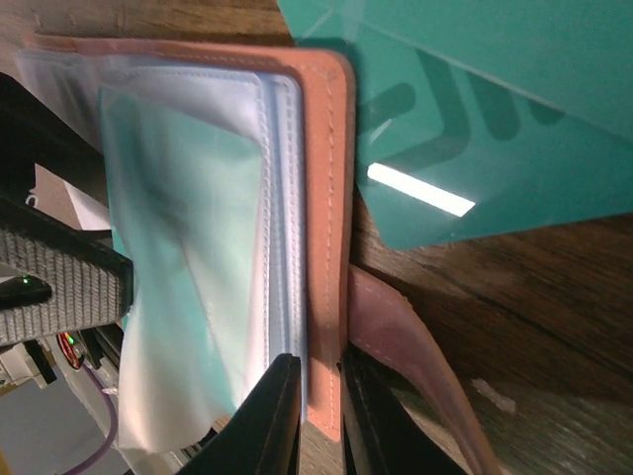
**What's the depth of pixel (539, 70) in this frame?
A. 4.6 centimetres
B. 2.2 centimetres
C. 1.0 centimetres
D. 0.5 centimetres**
A. 4.6 centimetres

**Tell me which of pixel (99, 220) and pixel (266, 148) is more distant from the lens.
A. pixel (99, 220)
B. pixel (266, 148)**
A. pixel (99, 220)

**How far does the camera sit from pixel (382, 301)?
A. 3.8 centimetres
B. 7.7 centimetres**
B. 7.7 centimetres

**How far into the scene is pixel (449, 271), counting from the camera?
A. 18.1 centimetres
B. 6.7 centimetres
C. 29.6 centimetres
D. 11.0 centimetres**
B. 6.7 centimetres

